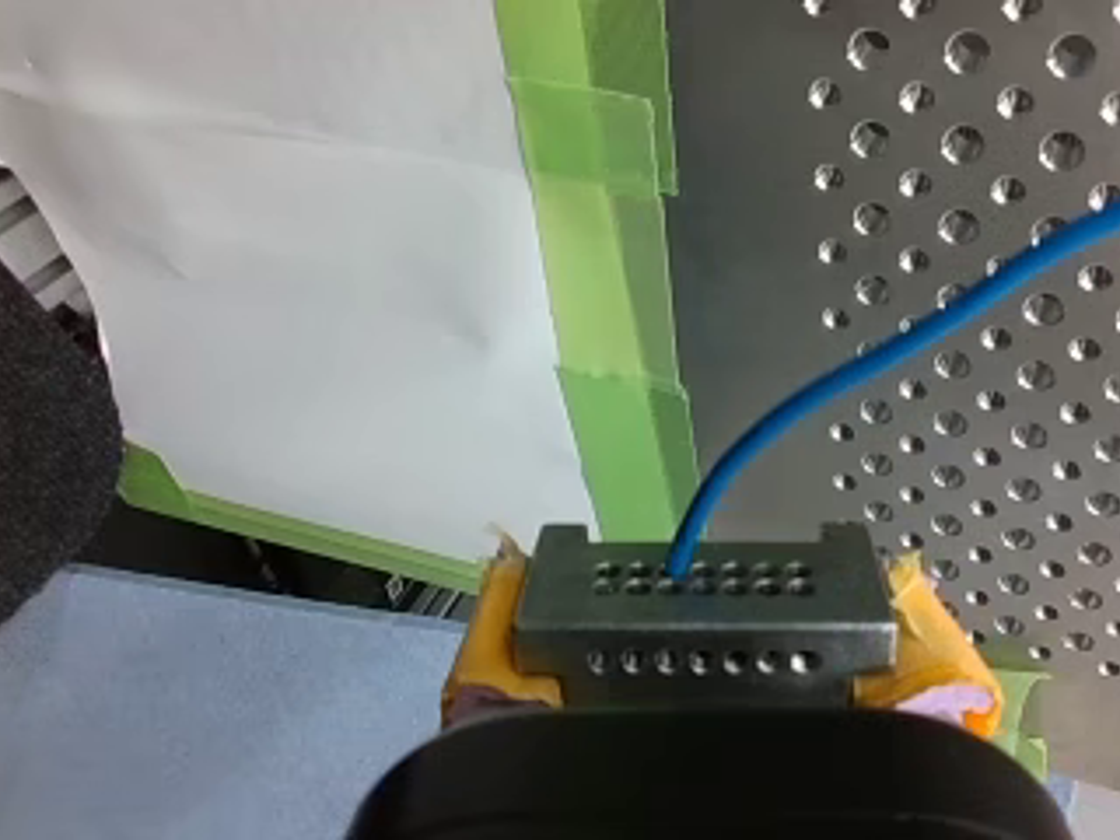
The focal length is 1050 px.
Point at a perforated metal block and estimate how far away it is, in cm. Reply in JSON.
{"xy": [754, 635], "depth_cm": 10.6}
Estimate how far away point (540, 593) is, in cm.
11.3
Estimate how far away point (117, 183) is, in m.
0.390
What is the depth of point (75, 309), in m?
0.492
